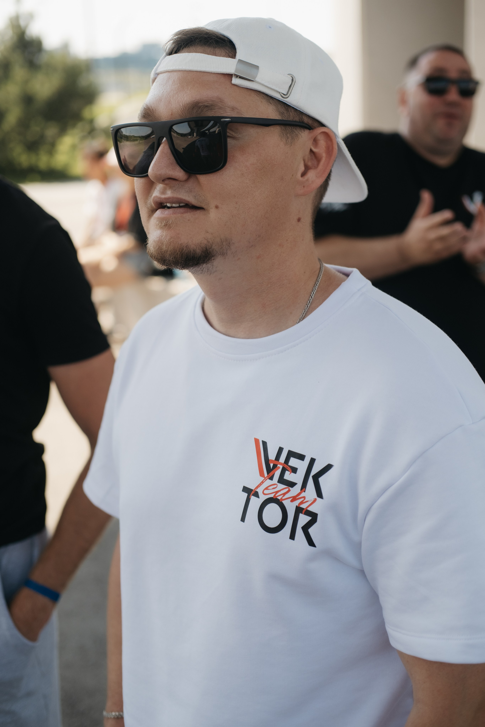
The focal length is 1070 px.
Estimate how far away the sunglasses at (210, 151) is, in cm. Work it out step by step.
Edges: (111, 135), (310, 128)
Real size ≈ 18.6 cm
Size in the image = sqrt((310 - 111)^2 + (135 - 128)^2) = 199 px
Depth = focal length * real size / size in the image = 1070 * 18.6 / 199 = 100.0 cm
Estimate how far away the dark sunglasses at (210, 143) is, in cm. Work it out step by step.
Edges: (112, 140), (311, 129)
Real size ≈ 18.6 cm
Size in the image = sqrt((311 - 112)^2 + (140 - 129)^2) = 199 px
Depth = focal length * real size / size in the image = 1070 * 18.6 / 199 = 100.0 cm
